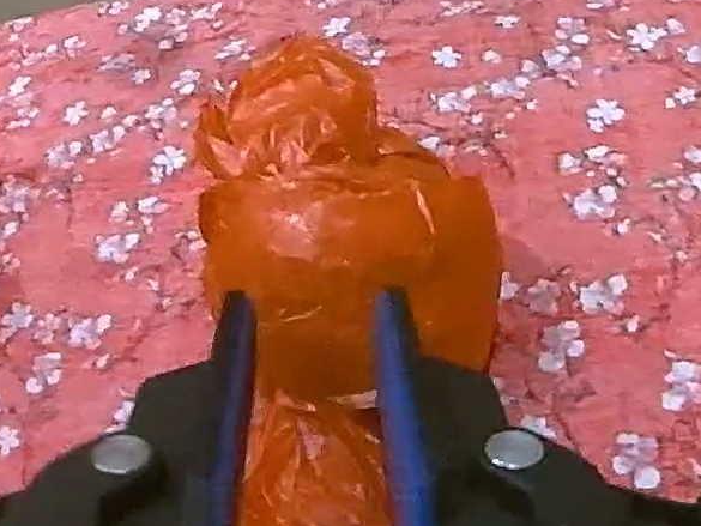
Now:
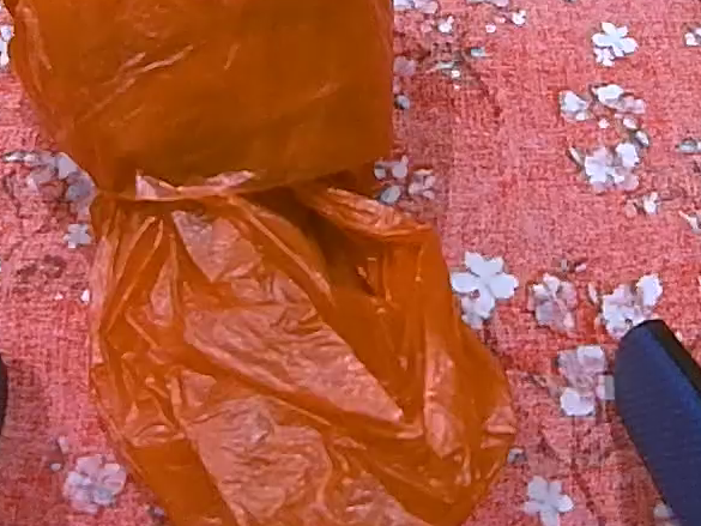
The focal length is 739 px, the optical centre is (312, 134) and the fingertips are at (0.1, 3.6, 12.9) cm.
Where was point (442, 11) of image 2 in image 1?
[475, 108]
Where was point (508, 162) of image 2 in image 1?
[518, 208]
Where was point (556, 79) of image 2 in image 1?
[557, 146]
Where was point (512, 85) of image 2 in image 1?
[523, 155]
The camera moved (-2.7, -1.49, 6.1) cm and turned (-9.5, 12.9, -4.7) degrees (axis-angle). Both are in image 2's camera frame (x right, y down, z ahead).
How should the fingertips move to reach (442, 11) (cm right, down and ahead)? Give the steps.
Match in image 1: (475, 108)
Lens distortion: small
Corrected for the turn = (475, 108) rotated by (9.5, -12.9, 4.7) degrees = (314, -8)
Disparity in x = 314 - 442 = -128 px
Pixels from centre = 314 - 312 = 2 px
Depth = (focal length × move right - pixels from centre × move ahead) / disparity = (739 × (-2.7) - 2 × 6.1) / (-128) = (-1995.3 - 12.2) / (-128) = -2007.5 / (-128) = 15.7 cm
Right of the camera = (x - centre x) × depth / focal length = (442 - 312) × 15.7 / 739 = 2.8 cm
Down from the camera = (y - centre y) × depth / focal length = (11 - 134) × 15.7 / 739 = -2.6 cm
From the fingertips = (right, down, depth) - fingertips = (2.8, -2.6, 15.7) - (0.1, 3.6, 12.9) = (2.7, -6.2, 2.8) cm
Between the fingers? no
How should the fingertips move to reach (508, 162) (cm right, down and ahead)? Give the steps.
Match in image 1: (518, 208)
Lens distortion: small
Corrected for the turn = (518, 208) rotated by (9.5, -12.9, 4.7) degrees = (344, 94)
Disparity in x = 344 - 508 = -164 px
Pixels from centre = 344 - 312 = 32 px
Depth = (focal length × move right - pixels from centre × move ahead) / disparity = (739 × (-2.7) - 32 × 6.1) / (-164) = (-1995.3 - 195.2) / (-164) = -2190.5 / (-164) = 13.4 cm
Right of the camera = (x - centre x) × depth / focal length = (508 - 312) × 13.4 / 739 = 3.6 cm
Down from the camera = (y - centre y) × depth / focal length = (162 - 134) × 13.4 / 739 = 0.5 cm
From the fingertips = (right, down, depth) - fingertips = (3.6, 0.5, 13.4) - (0.1, 3.6, 12.9) = (3.5, -3.1, 0.5) cm
Between the fingers? no
